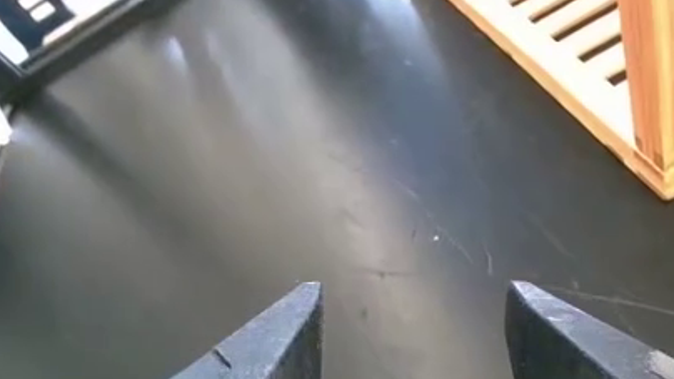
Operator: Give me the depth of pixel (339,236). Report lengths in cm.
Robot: 28.3 centimetres
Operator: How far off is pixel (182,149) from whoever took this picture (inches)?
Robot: 16.3 inches
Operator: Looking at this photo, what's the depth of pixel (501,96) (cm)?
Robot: 29.5 centimetres
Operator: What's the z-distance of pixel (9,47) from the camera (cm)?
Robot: 72.0 centimetres
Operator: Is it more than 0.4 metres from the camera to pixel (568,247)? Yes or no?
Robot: No
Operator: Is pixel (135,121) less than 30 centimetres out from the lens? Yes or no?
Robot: No
